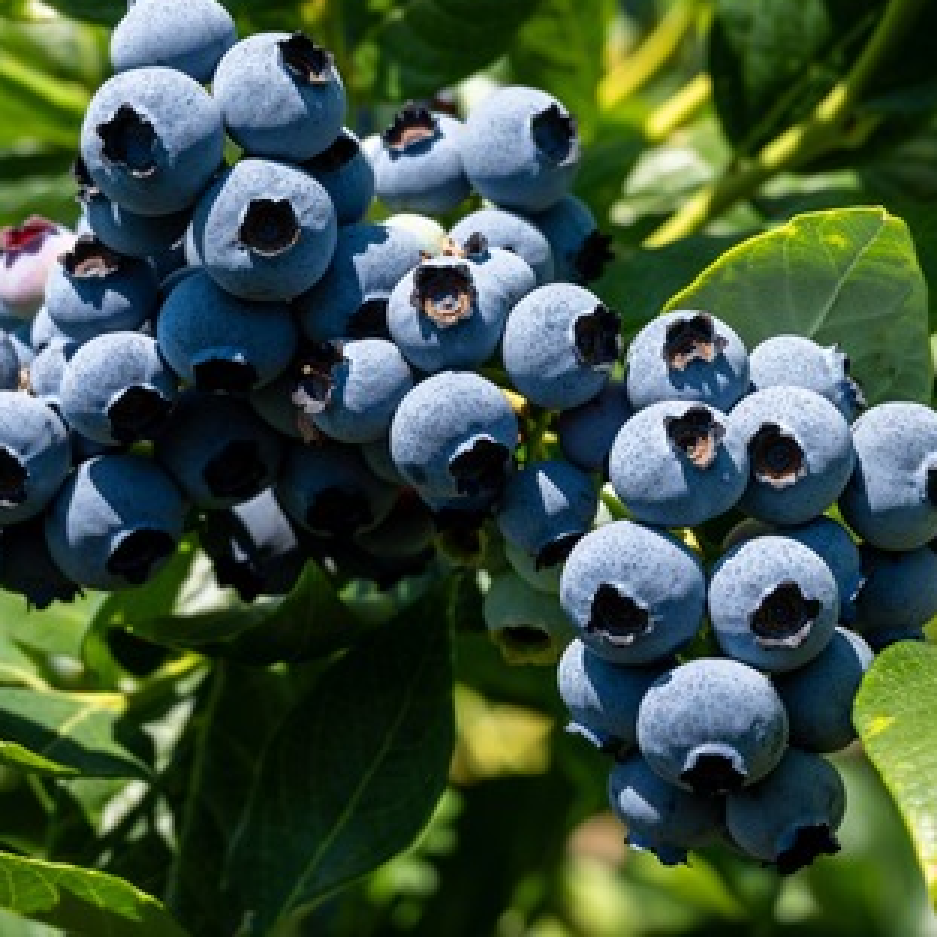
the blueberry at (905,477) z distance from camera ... 0.369 m
